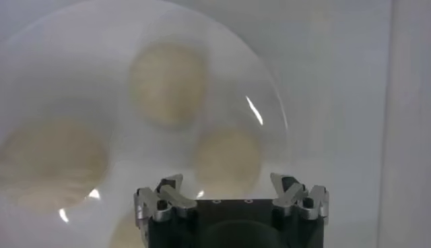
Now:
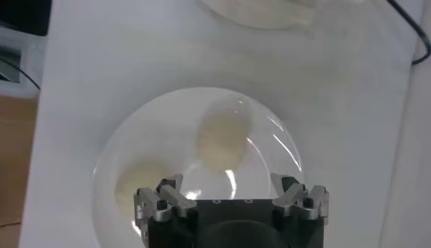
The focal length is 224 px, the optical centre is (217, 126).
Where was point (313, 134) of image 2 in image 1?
[292, 71]
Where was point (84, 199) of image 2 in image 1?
out of view
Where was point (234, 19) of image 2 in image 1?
out of view
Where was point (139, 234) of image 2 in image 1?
[54, 234]
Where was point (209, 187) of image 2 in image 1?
[158, 152]
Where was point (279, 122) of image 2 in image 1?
[246, 53]
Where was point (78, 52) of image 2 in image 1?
out of view
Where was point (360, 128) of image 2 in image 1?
[348, 61]
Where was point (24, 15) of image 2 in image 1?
out of view
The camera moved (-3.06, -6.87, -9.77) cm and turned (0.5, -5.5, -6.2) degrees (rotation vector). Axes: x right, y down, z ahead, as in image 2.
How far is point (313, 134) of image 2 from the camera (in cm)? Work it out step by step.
In image 1: (292, 71)
Lens distortion: small
Corrected for the turn = (292, 71) rotated by (-0.5, 5.5, 6.2) degrees = (322, 81)
Disparity in y = 81 - 134 = -53 px
Pixels from centre = 81 - 126 = -45 px
Depth = (focal length * move down - pixels from centre * move ahead) / disparity = (224 * (-6.87) - (-45) * (-9.77)) / (-53) = (-1538.88 - 439.65) / (-53) = -1978.53 / (-53) = 37.3 cm
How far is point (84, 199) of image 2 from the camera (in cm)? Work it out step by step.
In image 1: out of view, so can't triangulate
Estimated depth: about 31.0 cm
